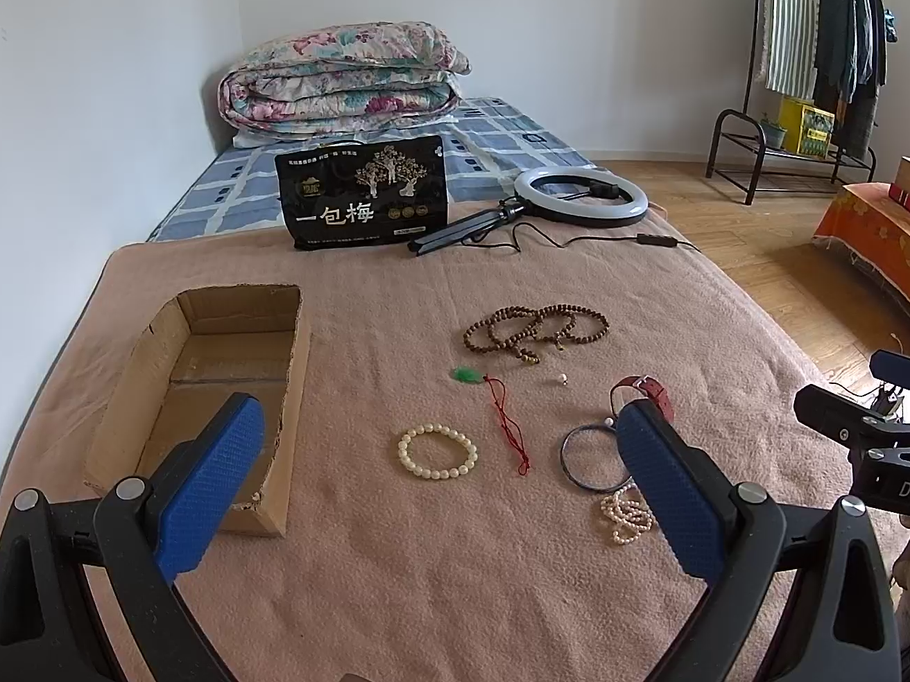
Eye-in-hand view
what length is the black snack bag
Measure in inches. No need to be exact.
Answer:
9
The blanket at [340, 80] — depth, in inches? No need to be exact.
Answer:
44
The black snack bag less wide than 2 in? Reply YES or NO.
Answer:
NO
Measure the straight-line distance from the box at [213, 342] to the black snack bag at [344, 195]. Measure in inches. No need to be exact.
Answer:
11
